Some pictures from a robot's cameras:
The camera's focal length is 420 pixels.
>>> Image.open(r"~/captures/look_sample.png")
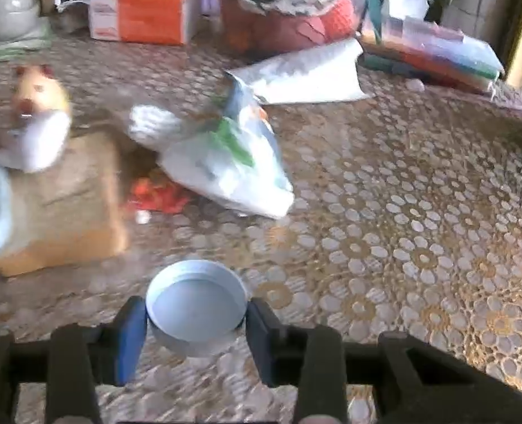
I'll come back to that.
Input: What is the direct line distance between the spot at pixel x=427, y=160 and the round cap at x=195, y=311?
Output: 28.6 centimetres
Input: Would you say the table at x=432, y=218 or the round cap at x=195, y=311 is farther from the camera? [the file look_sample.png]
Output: the table
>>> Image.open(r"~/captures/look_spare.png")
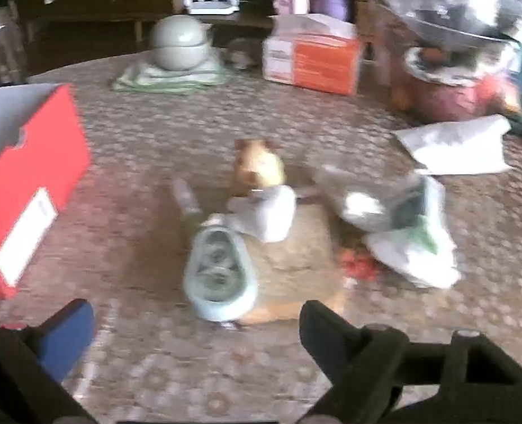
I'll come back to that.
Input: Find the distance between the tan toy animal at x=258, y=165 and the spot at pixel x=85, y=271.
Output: 18.0 centimetres
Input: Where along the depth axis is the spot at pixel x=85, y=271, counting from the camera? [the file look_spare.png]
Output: 35.2 centimetres
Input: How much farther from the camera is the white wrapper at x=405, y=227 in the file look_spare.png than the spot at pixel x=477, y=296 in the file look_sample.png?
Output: 6.7 centimetres
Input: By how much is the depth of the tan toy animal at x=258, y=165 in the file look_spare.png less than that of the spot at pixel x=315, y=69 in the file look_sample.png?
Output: 5.7 centimetres
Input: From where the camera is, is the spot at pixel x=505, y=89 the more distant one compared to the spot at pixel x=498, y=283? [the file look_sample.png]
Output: yes
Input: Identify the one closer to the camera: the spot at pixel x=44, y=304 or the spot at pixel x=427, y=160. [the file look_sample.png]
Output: the spot at pixel x=44, y=304
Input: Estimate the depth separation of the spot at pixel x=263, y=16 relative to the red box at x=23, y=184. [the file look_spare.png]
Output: 144.4 centimetres
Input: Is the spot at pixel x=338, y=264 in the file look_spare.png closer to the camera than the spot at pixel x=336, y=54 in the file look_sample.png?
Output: yes
